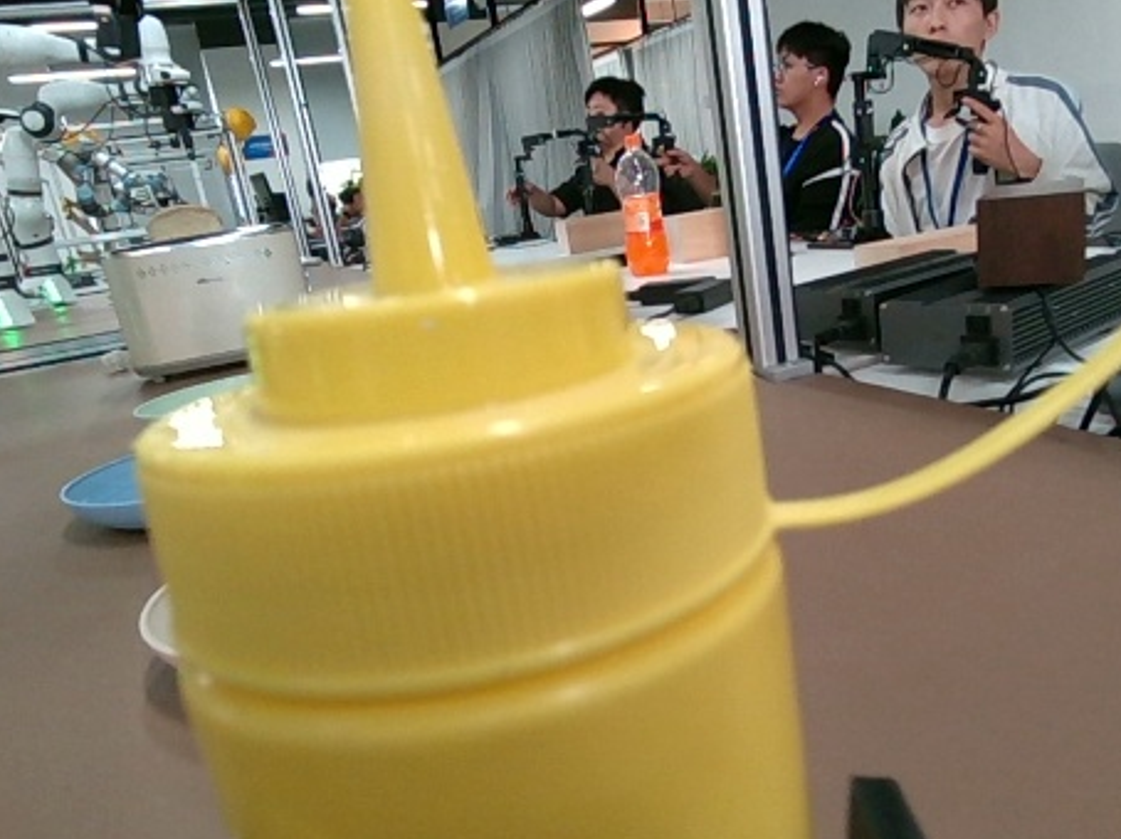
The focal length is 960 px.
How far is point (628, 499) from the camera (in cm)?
8.0
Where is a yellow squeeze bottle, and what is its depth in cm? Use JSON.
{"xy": [470, 558], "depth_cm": 7.8}
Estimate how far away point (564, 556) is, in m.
0.08
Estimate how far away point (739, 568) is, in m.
0.09
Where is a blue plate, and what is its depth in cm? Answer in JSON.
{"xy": [102, 497], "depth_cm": 65.6}
